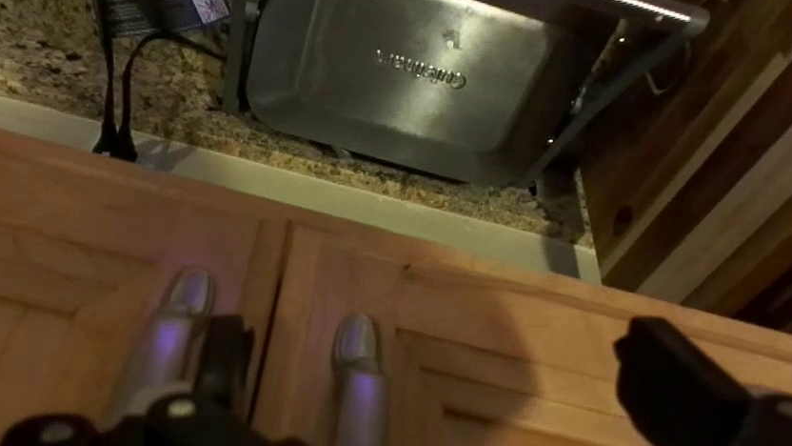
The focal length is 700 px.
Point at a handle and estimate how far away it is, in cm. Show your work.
Location: (354, 349)
Edge pixels: (338, 401), (387, 401)
Size in the image = 387 - 338 = 49 px
True size ≈ 1.4 cm
Depth = focal length × true size / size in the image = 700 × 1.4 / 49 = 20.0 cm
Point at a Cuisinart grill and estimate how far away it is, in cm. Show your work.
Location: (418, 46)
Edge pixels: (227, 63), (657, 63)
Size in the image = 657 - 227 = 430 px
True size ≈ 35.9 cm
Depth = focal length × true size / size in the image = 700 × 35.9 / 430 = 58.4 cm
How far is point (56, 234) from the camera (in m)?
0.221
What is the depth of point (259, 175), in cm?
74.1
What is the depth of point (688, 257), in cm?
53.2
